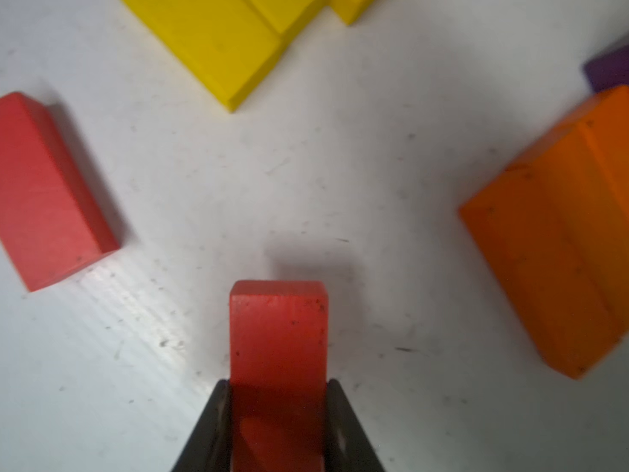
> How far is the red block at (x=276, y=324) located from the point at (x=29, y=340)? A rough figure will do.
~10cm
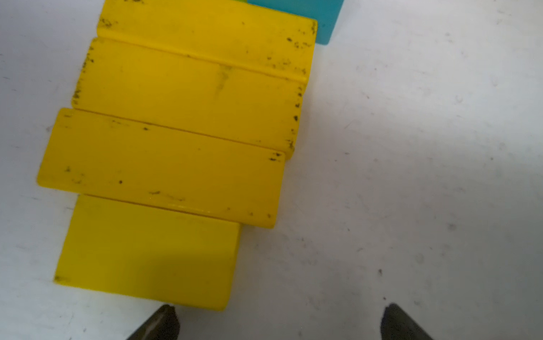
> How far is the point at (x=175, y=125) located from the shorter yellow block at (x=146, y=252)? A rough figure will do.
~5cm
